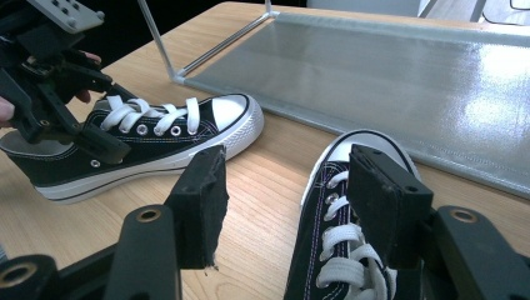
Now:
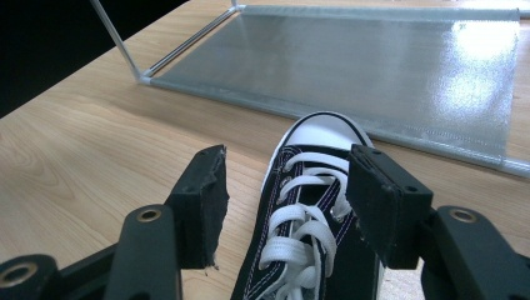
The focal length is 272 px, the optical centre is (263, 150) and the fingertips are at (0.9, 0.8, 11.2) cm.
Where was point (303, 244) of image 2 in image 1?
[362, 266]
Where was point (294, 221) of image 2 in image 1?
[350, 242]
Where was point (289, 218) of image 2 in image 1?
[345, 238]
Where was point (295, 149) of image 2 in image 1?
[340, 166]
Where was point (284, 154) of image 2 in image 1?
[327, 169]
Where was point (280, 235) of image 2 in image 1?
[338, 255]
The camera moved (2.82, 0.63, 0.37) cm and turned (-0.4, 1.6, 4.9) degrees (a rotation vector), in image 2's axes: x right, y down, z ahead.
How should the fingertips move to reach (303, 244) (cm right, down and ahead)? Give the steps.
Match in image 1: (362, 266)
Lens distortion: small
With the camera's turn undone = (362, 266) rotated by (0.4, -1.6, -4.9) degrees = (363, 254)
Disparity in x = 363 - 303 = 60 px
Pixels from centre = 363 - 263 = 100 px
Depth = (focal length · move right - pixels from centre · move ahead) / disparity = (272 · 2.82 - 100 · 0.37) / 60 = (767.04 - 37) / 60 = 730.04 / 60 = 12.2 cm
Right of the camera = (x - centre x) · depth / focal length = (303 - 263) · 12.2 / 272 = 1.8 cm
Down from the camera = (y - centre y) · depth / focal length = (244 - 150) · 12.2 / 272 = 4.2 cm
From the fingertips = (right, down, depth) - fingertips = (1.8, 4.2, 12.2) - (0.9, 0.8, 11.2) = (0.9, 3.4, 1.0) cm
If I closed now, would that point be between the fingertips? no
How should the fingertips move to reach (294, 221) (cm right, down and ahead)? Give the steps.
Match in image 1: (350, 242)
Lens distortion: small
With the camera's turn undone = (350, 242) rotated by (0.4, -1.6, -4.9) degrees = (349, 232)
Disparity in x = 349 - 294 = 55 px
Pixels from centre = 349 - 263 = 86 px
Depth = (focal length · move right - pixels from centre · move ahead) / disparity = (272 · 2.82 - 86 · 0.37) / 55 = (767.04 - 31.82) / 55 = 735.22 / 55 = 13.4 cm
Right of the camera = (x - centre x) · depth / focal length = (294 - 263) · 13.4 / 272 = 1.5 cm
Down from the camera = (y - centre y) · depth / focal length = (221 - 150) · 13.4 / 272 = 3.5 cm
From the fingertips = (right, down, depth) - fingertips = (1.5, 3.5, 13.4) - (0.9, 0.8, 11.2) = (0.6, 2.7, 2.2) cm
If I closed now, would that point be between the fingertips? no
